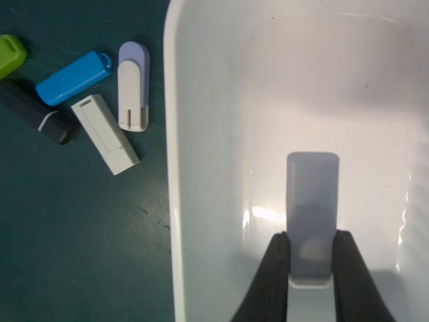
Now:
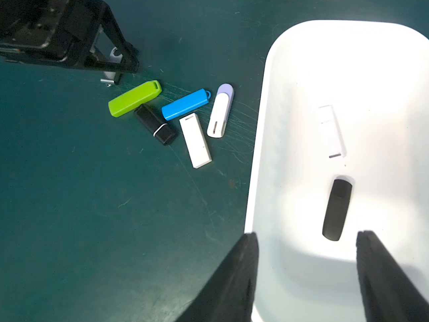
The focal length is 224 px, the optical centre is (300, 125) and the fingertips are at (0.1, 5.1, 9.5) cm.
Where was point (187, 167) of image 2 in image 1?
[106, 174]
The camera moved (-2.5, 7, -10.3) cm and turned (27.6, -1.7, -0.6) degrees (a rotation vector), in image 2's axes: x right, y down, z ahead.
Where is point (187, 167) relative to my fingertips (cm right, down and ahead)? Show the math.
Match in image 1: (106, 174)
Lens distortion: small
Without the rotation = (106, 174) rotated by (-27.6, 1.7, 0.6) degrees = (67, 306)
Parallax in y = 306 - 167 = 139 px
Pixels from centre = 306 - 125 = 181 px
Depth = (focal length * move down - pixels from centre * move ahead) / parallax = (224 * 7 - 181 * (-10.3)) / 139 = (1568 - (-1864.3)) / 139 = 3432.3 / 139 = 24.7 cm
Right of the camera ≈ -12.4 cm
Down from the camera ≈ 4.4 cm
From the fingertips = (right, down, depth) - fingertips = (-12.4, 4.4, 24.7) - (0.1, 5.1, 9.5) = (-12.5, -0.7, 15.2) cm
Is that point where the fingertips would close? no
